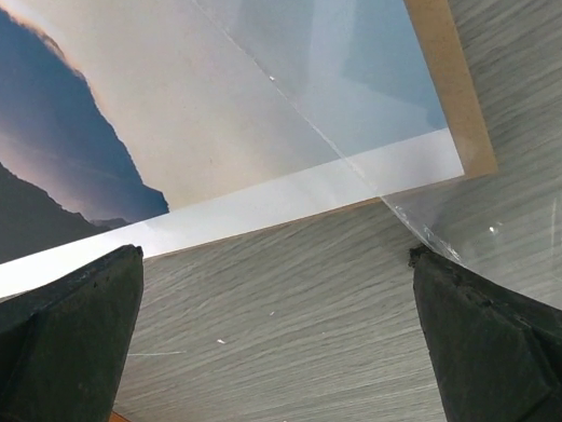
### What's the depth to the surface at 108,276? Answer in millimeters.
approx. 120 millimeters

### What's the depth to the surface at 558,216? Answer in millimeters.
approx. 129 millimeters

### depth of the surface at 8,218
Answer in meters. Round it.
approx. 0.18 meters

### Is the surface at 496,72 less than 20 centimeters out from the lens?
yes

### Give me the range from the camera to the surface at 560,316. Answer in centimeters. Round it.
approx. 9 centimeters

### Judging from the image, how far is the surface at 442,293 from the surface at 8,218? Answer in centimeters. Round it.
approx. 16 centimeters

